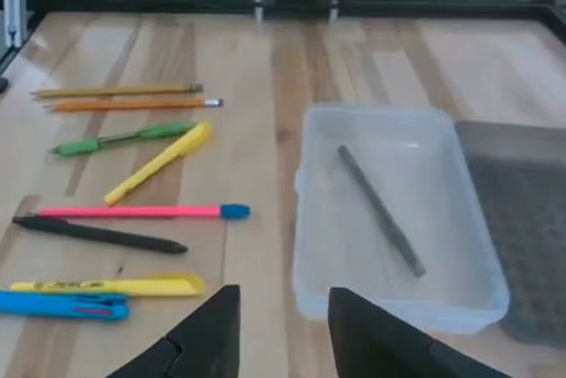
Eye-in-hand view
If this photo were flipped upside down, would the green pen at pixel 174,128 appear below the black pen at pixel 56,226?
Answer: Yes
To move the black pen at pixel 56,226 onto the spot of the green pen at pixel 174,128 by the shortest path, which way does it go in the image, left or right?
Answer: Right
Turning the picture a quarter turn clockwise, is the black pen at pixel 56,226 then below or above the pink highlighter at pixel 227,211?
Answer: Above
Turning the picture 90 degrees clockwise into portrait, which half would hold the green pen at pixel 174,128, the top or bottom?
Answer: Top
